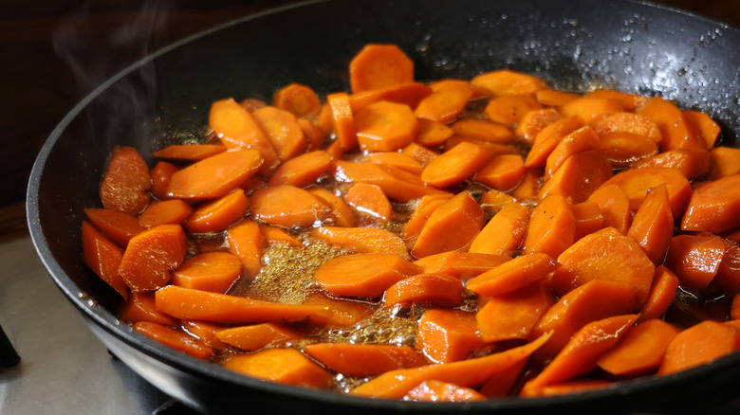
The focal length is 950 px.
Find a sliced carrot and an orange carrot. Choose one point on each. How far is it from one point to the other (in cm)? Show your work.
Sliced carrot: at (227, 308), depth ≈ 35.9 cm
Orange carrot: at (363, 357), depth ≈ 33.6 cm
Offset in the image plane ≈ 5.4 cm
Depth offset = 35.9 - 33.6 = 2.3 cm
Distance = sqrt(offset in the image plane^2 + depth offset^2) = sqrt(5.4^2 + 2.3^2) = 5.9 cm
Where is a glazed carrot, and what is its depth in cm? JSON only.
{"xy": [446, 372], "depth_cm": 31.8}
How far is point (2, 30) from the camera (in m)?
0.481
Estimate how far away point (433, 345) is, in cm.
34.5
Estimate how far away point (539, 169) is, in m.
0.459
